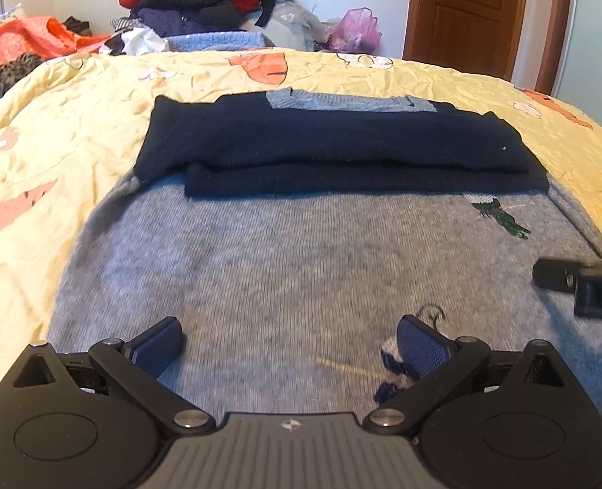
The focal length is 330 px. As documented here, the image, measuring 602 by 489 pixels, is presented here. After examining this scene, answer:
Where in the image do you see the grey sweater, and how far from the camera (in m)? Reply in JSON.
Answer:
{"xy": [294, 264], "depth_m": 0.173}

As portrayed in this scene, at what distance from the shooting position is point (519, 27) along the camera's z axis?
1.652 meters

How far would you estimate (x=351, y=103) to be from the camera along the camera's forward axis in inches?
13.83

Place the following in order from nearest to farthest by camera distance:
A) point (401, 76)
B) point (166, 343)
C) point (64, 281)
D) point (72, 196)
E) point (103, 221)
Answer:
point (166, 343)
point (64, 281)
point (103, 221)
point (72, 196)
point (401, 76)

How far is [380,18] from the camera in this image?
70.91 inches

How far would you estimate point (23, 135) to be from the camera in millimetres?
299

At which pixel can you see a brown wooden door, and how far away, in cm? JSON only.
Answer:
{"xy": [468, 5], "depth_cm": 163.3}

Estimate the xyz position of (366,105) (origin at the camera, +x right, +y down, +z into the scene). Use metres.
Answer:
(0.074, -0.155, 0.346)

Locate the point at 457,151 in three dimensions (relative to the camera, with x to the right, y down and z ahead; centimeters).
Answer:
(13.6, -8.0, 26.0)

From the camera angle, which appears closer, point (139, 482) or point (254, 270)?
point (139, 482)

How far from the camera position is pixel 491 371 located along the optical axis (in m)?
0.082

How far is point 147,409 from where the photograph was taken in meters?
0.060

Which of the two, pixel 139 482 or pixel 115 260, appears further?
pixel 115 260

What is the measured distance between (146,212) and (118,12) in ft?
8.326

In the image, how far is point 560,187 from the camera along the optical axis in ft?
0.780

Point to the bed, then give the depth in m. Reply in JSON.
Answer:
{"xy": [49, 131], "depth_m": 0.300}

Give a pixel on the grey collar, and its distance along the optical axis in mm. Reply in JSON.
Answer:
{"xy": [348, 102], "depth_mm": 356}

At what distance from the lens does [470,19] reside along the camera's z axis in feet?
5.576

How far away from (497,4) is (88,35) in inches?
115.99

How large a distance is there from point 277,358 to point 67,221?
17.5cm

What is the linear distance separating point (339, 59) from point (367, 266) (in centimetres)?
45.4
